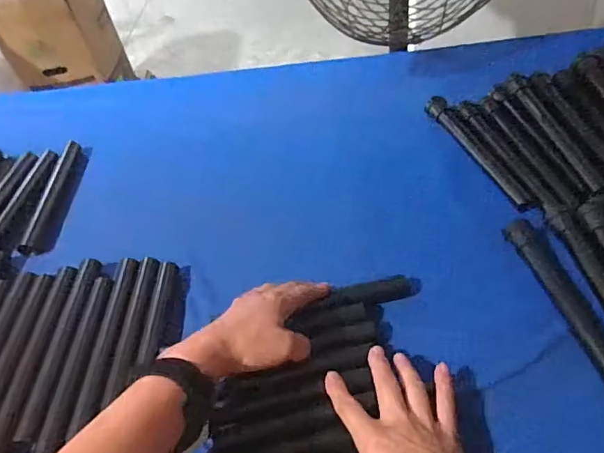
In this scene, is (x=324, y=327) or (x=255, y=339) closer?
(x=255, y=339)

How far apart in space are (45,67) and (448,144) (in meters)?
1.659

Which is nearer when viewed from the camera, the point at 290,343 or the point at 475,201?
the point at 290,343

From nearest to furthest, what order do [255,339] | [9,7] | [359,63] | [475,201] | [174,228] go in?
[255,339] < [475,201] < [174,228] < [359,63] < [9,7]

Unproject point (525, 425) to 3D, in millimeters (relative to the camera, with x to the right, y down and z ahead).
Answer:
(210, 186, 449)

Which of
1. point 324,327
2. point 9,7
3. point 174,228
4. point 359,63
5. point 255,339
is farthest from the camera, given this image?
point 9,7

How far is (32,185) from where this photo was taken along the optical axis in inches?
29.56

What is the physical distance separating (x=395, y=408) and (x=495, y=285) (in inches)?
8.00

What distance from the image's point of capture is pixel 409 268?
599 millimetres

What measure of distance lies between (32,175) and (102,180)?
10.5 cm

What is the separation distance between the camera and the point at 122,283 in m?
0.601

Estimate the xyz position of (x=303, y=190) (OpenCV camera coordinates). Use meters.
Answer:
(0.003, -0.055, 0.757)

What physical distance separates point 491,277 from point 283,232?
0.297 meters

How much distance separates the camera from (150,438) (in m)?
0.346

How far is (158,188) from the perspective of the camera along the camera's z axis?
0.764 meters

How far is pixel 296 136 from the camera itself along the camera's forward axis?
838 mm

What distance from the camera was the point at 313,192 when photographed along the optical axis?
75.3 centimetres

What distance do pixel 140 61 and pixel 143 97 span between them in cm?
185.5

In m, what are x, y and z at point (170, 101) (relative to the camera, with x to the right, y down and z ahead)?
(-0.243, -0.231, 0.924)

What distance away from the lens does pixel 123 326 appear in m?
0.559

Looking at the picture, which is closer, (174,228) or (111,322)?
(111,322)

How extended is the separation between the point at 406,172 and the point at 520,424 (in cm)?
38.9

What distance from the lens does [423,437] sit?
1.307 ft
